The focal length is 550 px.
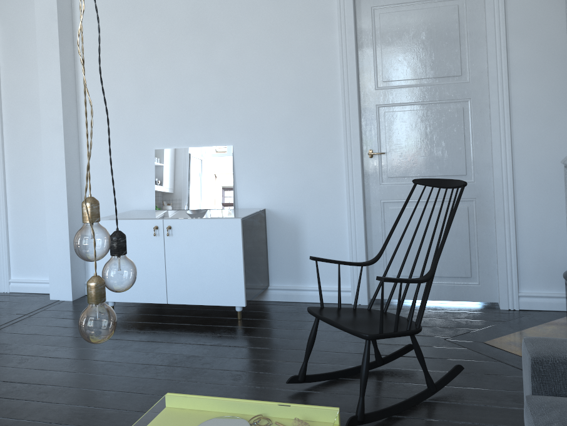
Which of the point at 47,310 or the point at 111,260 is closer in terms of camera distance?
the point at 111,260

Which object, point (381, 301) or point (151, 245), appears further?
point (151, 245)

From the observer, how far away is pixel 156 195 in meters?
4.59

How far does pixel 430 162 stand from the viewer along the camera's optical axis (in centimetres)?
403

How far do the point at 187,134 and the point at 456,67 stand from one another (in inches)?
85.2

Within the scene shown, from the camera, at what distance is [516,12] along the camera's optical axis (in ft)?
12.1

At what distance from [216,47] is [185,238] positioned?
5.08ft

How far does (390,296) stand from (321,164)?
1.49 m

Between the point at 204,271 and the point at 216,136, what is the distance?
1.11m

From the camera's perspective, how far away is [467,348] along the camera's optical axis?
331cm

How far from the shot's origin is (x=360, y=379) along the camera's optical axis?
8.18 feet

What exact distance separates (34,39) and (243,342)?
3.30 meters

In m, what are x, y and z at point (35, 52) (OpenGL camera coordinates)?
(-2.22, 1.43, -4.79)

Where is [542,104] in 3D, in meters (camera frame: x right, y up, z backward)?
(1.78, 0.74, -3.72)

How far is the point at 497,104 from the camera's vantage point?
12.4 ft

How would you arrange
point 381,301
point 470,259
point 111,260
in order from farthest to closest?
point 470,259 → point 381,301 → point 111,260

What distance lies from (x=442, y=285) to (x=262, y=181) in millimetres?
1552

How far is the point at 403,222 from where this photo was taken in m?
4.15

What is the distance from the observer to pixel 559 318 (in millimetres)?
3726

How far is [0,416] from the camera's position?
9.09 ft

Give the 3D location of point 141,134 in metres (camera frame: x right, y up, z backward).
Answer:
(-1.20, 0.66, -4.60)

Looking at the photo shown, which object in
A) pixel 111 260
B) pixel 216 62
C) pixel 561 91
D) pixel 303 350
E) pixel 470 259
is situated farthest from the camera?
pixel 216 62

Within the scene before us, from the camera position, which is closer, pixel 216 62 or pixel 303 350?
pixel 303 350
